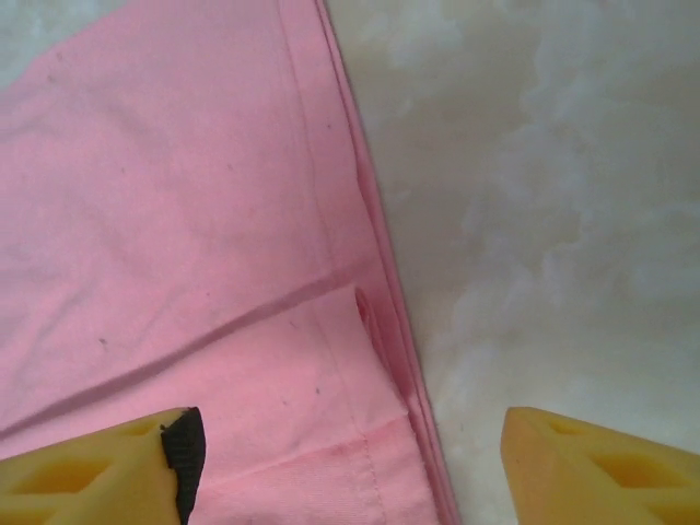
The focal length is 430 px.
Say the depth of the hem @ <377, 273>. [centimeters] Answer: 15.4 cm
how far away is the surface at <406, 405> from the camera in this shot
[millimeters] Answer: 145 mm
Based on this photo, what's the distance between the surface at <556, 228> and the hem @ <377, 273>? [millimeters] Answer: 61 mm
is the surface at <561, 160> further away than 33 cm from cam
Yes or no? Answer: no
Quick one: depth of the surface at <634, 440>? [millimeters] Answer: 74 mm
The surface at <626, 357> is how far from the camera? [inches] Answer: 5.0 in
